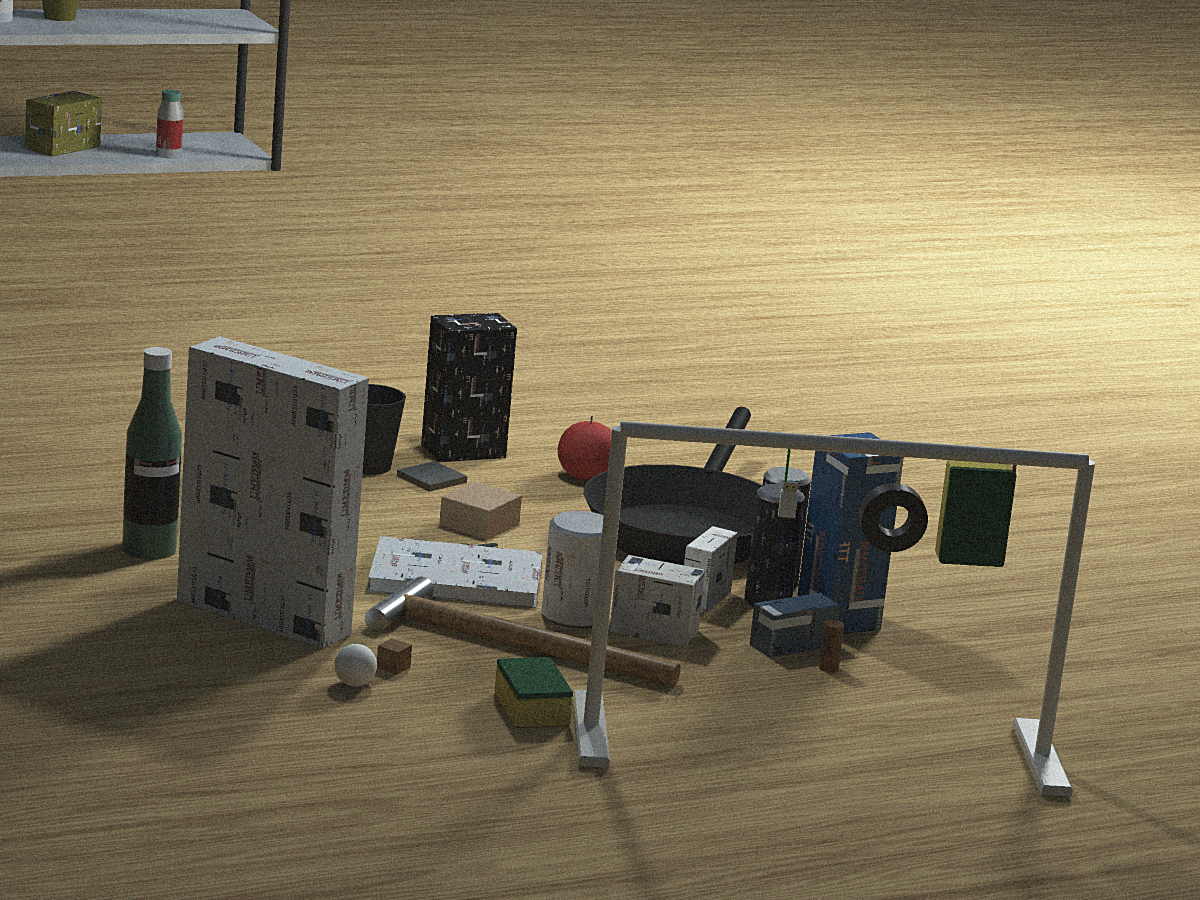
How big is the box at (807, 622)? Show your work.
True span ≈ 9.7 cm
Endpoints: (751, 631), (838, 618)
Apparent span = √((838 - 751)² + (631 - 618)²) = 88 px
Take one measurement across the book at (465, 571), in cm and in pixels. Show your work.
True span ≈ 18.3 cm
Endpoints: (373, 563), (538, 579)
Apparent span = √((538 - 373)² + (579 - 563)²) = 166 px
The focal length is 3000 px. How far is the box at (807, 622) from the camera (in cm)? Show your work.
Distance from the camera = focal length × true span / apparent span = 3000 × 9.7 / 88 = 330.7 cm
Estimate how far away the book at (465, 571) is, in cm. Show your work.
Distance from the camera = focal length × true span / apparent span = 3000 × 18.3 / 166 = 330.7 cm
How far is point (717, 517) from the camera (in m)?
3.57
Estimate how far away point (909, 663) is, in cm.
321.4
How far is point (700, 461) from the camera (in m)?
3.77
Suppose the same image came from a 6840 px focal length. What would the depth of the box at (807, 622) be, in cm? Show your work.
Distance from the camera = focal length × true span / apparent span = 6840 × 9.7 / 88 = 754.0 cm
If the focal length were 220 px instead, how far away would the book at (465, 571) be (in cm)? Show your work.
Distance from the camera = focal length × true span / apparent span = 220 × 18.3 / 166 = 24.3 cm
